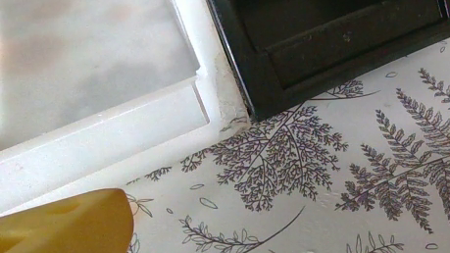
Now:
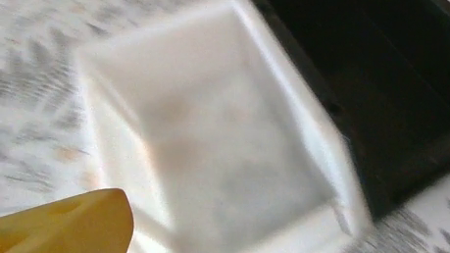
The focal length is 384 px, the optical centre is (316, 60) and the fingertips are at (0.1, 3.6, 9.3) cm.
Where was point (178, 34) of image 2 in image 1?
out of view
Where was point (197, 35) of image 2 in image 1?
out of view
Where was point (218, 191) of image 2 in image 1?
[74, 92]
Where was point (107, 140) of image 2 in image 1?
out of view
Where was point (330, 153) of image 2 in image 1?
out of view
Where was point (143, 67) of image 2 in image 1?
out of view
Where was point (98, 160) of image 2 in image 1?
out of view
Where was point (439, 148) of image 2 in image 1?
[354, 22]
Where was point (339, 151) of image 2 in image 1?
out of view
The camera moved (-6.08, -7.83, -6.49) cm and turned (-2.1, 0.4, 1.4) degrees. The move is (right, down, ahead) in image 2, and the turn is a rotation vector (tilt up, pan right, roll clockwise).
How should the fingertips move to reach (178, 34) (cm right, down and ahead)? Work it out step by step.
Match in image 1: out of view, so can't triangulate
Depth by eye ≈ 26.8 cm
Right of the camera = (x - centre x) * depth / focal length = (178 - 316) * 26.8 / 384 = -9.6 cm
Down from the camera = (y - centre y) * depth / focal length = (34 - 60) * 26.8 / 384 = -1.8 cm
From the fingertips = (right, down, depth) - fingertips = (-9.6, -1.8, 26.8) - (0.1, 3.6, 9.3) = (-9.7, -5.4, 17.5) cm
Would the fingertips close on that exact spot? no
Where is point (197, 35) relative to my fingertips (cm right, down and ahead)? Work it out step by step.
Match in image 1: out of view, so can't triangulate
Depth by eye ≈ 27.6 cm
Right of the camera = (x - centre x) * depth / focal length = (197 - 316) * 27.6 / 384 = -8.6 cm
Down from the camera = (y - centre y) * depth / focal length = (35 - 60) * 27.6 / 384 = -1.8 cm
From the fingertips = (right, down, depth) - fingertips = (-8.6, -1.8, 27.6) - (0.1, 3.6, 9.3) = (-8.7, -5.4, 18.3) cm
Would the fingertips close on that exact spot? no
